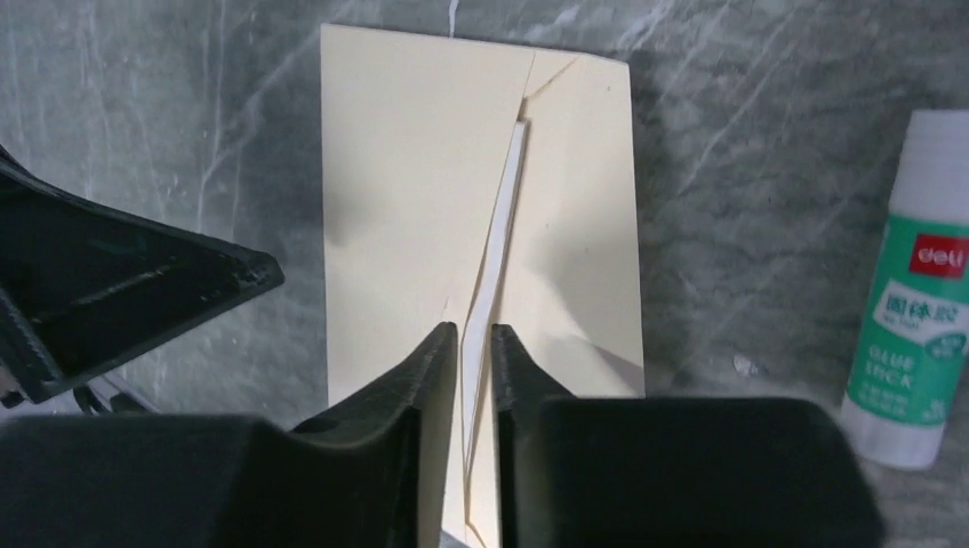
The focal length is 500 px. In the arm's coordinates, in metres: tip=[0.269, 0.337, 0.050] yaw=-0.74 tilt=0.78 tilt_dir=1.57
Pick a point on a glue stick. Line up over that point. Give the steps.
Glue stick: at (910, 354)
Going straight down, the gripper lands at: (532, 298)
Offset right in the image ≈ 0.103 m
Offset up in the image ≈ 0.013 m (as if seen from straight overhead; perspective puts the point's pixel below the landing spot)
Image right, in the arm's axes = (cos(yaw), sin(yaw)) = (cos(-0.74), sin(-0.74)) = (0.738, -0.674)
Image up, in the arm's axes = (-sin(yaw), cos(yaw)) = (0.674, 0.738)
Move = offset right · image right + offset up · image up = 0.103 · (0.738, -0.674) + 0.013 · (0.674, 0.738) = (0.085, -0.060) m
Target = tip + move = (0.269, 0.337) + (0.085, -0.060) = (0.354, 0.277) m
Length of the move = √(0.085² + (-0.060)²) = 0.104 m
Lined up before moving (within 0.02 m)? 0.104 ≥ 0.02, so no
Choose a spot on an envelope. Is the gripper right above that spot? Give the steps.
Envelope: at (429, 97)
Going straight down, the gripper lands at: (532, 298)
Offset right in the image ≈ -0.044 m
Offset up in the image ≈ 0.069 m
Image right, in the arm's axes = (cos(yaw), sin(yaw)) = (cos(-0.74), sin(-0.74)) = (0.738, -0.674)
Image up, in the arm's axes = (-sin(yaw), cos(yaw)) = (0.674, 0.738)
Move = offset right · image right + offset up · image up = -0.044 · (0.738, -0.674) + 0.069 · (0.674, 0.738) = (0.014, 0.081) m
Target = tip + move = (0.269, 0.337) + (0.014, 0.081) = (0.283, 0.418) m
Length of the move = √(0.014² + 0.081²) = 0.082 m
Lined up (within 0.02 m)? 0.082 ≥ 0.02, so no
